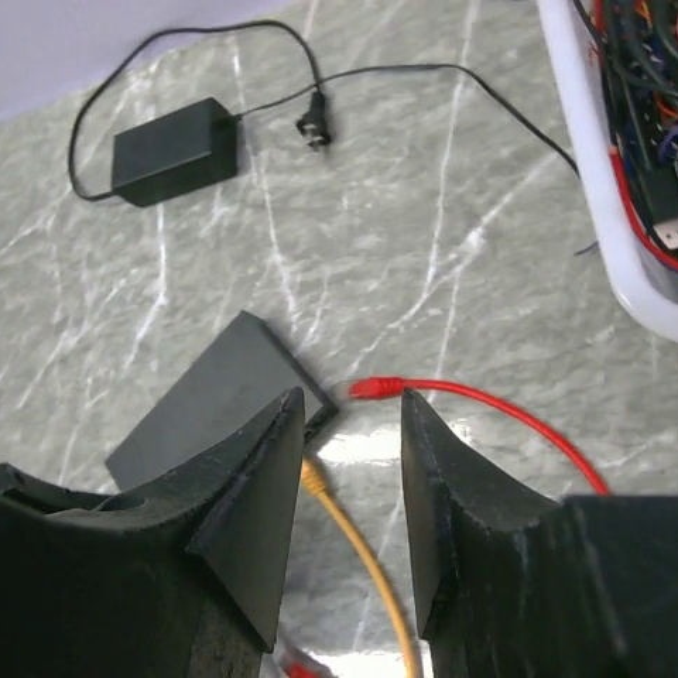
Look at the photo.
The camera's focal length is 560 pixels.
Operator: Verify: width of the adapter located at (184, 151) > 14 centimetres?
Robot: no
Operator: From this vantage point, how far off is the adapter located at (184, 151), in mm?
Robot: 446
